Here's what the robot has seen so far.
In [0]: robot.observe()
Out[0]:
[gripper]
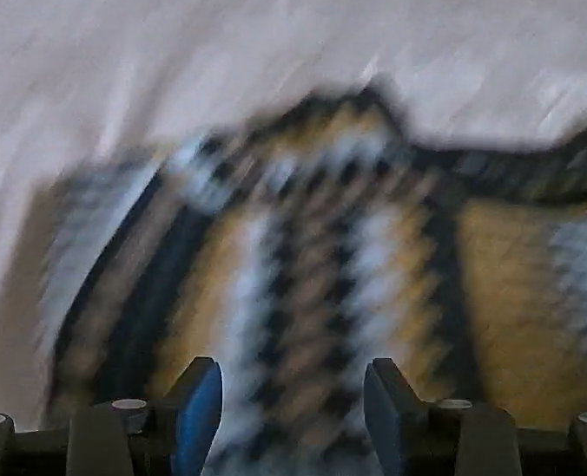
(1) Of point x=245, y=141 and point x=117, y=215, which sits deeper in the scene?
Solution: point x=245, y=141
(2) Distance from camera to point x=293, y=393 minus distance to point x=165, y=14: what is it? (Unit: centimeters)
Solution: -23.5 centimeters
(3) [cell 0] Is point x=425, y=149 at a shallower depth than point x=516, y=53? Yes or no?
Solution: yes
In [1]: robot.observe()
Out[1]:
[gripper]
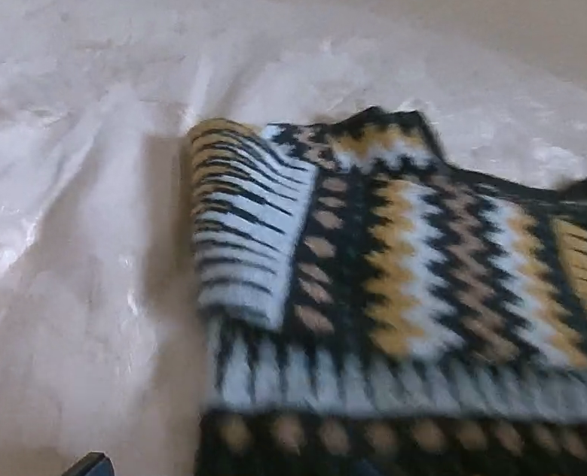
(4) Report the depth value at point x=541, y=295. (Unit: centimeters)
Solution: 25.9 centimeters
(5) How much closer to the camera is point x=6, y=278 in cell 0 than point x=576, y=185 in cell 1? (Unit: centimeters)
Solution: 13.0 centimeters
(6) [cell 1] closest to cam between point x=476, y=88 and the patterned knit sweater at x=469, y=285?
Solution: the patterned knit sweater at x=469, y=285
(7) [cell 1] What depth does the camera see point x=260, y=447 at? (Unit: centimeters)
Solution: 16.7 centimeters
